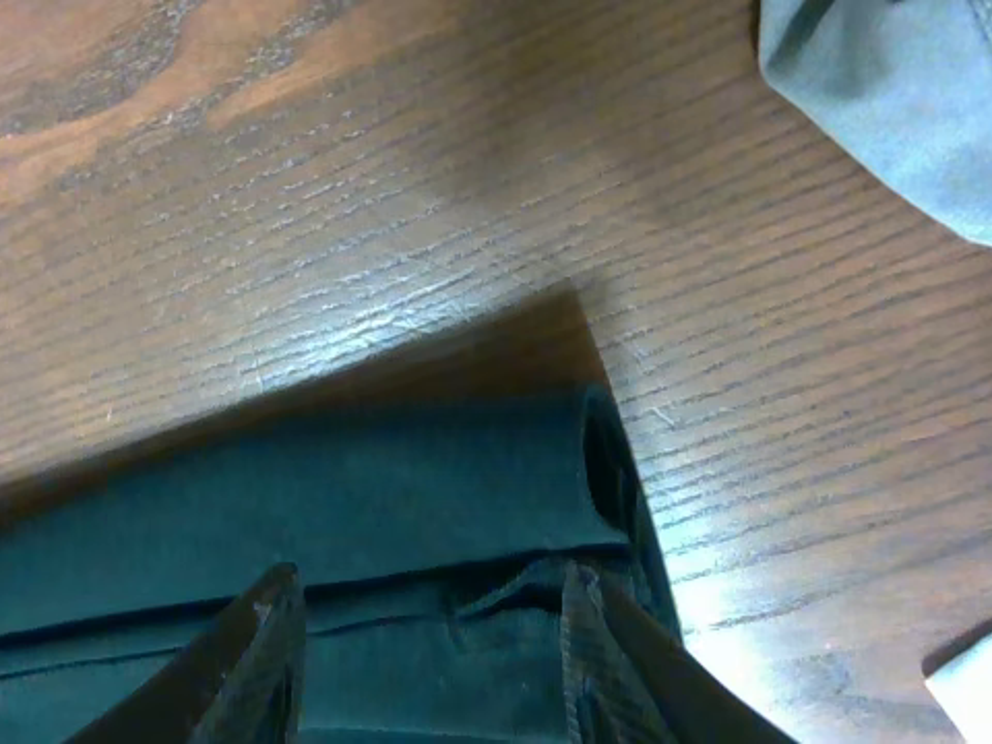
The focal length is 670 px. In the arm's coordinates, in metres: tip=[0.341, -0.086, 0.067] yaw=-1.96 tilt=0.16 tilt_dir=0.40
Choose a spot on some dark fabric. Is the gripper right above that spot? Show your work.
Dark fabric: pixel (418, 503)
Where the gripper would land: (465, 430)
Gap right in the image ≈ -0.010 m
Gap up in the image ≈ -0.017 m
Image right, in the arm's axes = (cos(yaw), sin(yaw)) = (cos(-1.96), sin(-1.96)) = (-0.379, -0.925)
Image up, in the arm's axes = (-sin(yaw), cos(yaw)) = (0.925, -0.379)
Move = gap right × image right + gap up × image up = -0.010 × (-0.379, -0.925) + (-0.017) × (0.925, -0.379) = (-0.012, 0.016) m
Goal = tip + move = (0.341, -0.086) + (-0.012, 0.016) = (0.329, -0.070) m
Length of the move = √((-0.012)² + 0.016²) = 0.02000 m
Lined up (within 0.02 m)? 0.02000 ≥ 0.02, so no
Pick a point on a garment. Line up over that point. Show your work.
Garment: pixel (949, 85)
Where the gripper would land: (465, 430)
Gap right in the image ≈ 0.079 m
Gap up in the image ≈ 0.073 m
Image right, in the arm's axes = (cos(yaw), sin(yaw)) = (cos(-1.96), sin(-1.96)) = (-0.379, -0.925)
Image up, in the arm's axes = (-sin(yaw), cos(yaw)) = (0.925, -0.379)
Move = gap right × image right + gap up × image up = 0.079 × (-0.379, -0.925) + 0.073 × (0.925, -0.379) = (0.038, -0.101) m
Goal = tip + move = (0.341, -0.086) + (0.038, -0.101) = (0.379, -0.187) m
Length of the move = √(0.038² + (-0.101)²) = 0.108 m
Lined up to begin with (within 0.02 m)? 0.108 ≥ 0.02, so no
